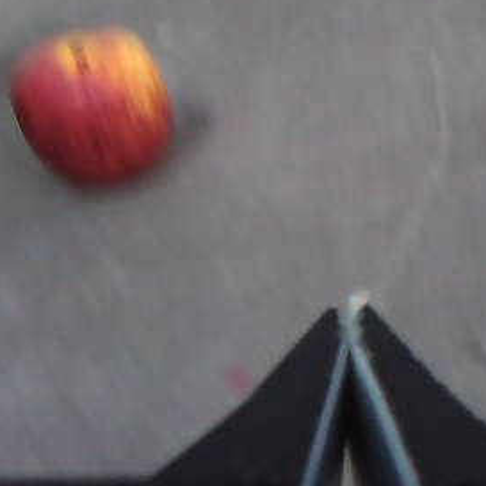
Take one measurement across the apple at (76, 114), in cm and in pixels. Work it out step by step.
Actual span ≈ 7.3 cm
Edges: (24, 132), (165, 84)
Span in the image = √((165 − 24)² + (132 − 84)²) = 149 px
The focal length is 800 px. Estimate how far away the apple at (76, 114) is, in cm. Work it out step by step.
Depth = focal length × actual span ÷ span in the image = 800 × 7.3 ÷ 149 = 39.2 cm
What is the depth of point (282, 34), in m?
0.565
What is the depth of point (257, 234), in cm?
37.6
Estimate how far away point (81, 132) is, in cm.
39.0
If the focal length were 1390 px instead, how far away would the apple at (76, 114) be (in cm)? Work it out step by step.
Depth = focal length × actual span ÷ span in the image = 1390 × 7.3 ÷ 149 = 68.1 cm
